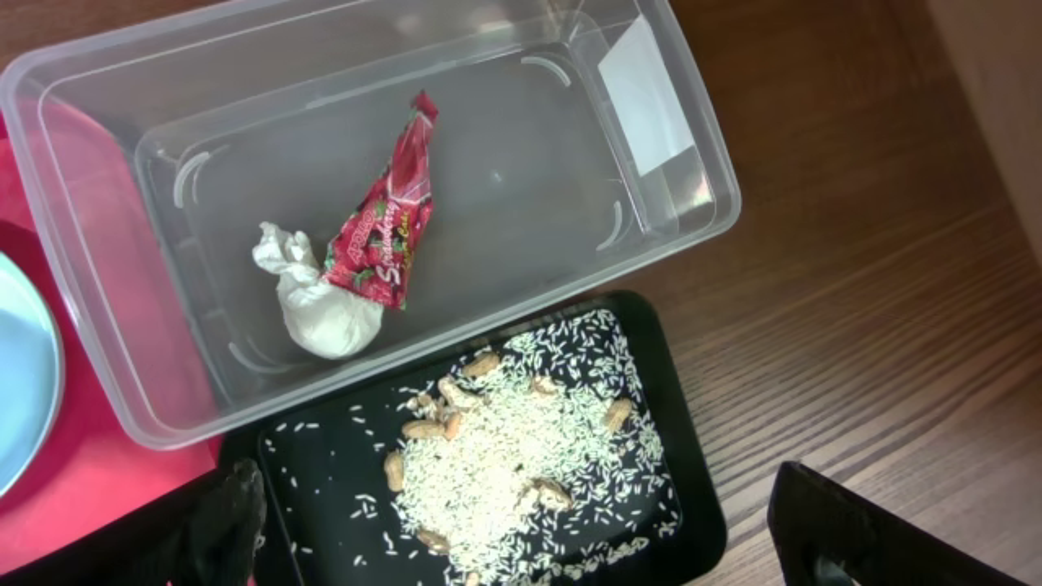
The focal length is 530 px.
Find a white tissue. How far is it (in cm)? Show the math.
Position in the image: (318, 301)
Endpoints: (256, 248), (364, 347)
Apparent size = sqrt((364 - 256)**2 + (347 - 248)**2) = 147 px
True size ~ 8.6 cm
Depth = focal length * true size / apparent size = 530 * 8.6 / 147 = 31.0 cm
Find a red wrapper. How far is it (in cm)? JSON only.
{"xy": [388, 220], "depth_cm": 31.8}
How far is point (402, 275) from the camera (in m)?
0.323
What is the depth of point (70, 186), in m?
0.229
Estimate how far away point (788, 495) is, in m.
0.089
